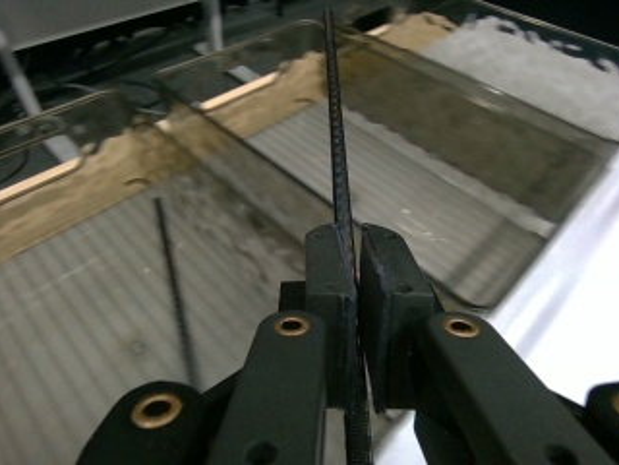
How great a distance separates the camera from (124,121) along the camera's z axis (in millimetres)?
286

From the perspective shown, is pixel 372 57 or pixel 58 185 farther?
pixel 372 57

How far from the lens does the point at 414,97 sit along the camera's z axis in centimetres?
32.9

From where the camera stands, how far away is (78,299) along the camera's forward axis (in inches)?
10.07

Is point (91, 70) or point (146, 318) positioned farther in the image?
point (91, 70)

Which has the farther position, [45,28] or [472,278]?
[45,28]

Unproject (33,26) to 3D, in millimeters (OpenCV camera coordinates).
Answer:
(-830, -621, 1262)

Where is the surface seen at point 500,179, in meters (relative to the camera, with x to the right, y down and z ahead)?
(0.142, -0.040, 0.310)

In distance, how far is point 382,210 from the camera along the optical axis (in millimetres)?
317

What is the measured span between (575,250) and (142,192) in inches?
12.64

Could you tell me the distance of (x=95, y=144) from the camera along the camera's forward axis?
0.941 ft

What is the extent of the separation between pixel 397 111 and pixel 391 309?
300 millimetres

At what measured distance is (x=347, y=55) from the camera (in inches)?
14.23

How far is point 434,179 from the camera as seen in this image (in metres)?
0.342

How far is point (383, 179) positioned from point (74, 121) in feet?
0.734

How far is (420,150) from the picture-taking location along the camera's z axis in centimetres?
35.0

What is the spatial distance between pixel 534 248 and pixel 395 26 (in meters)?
0.306
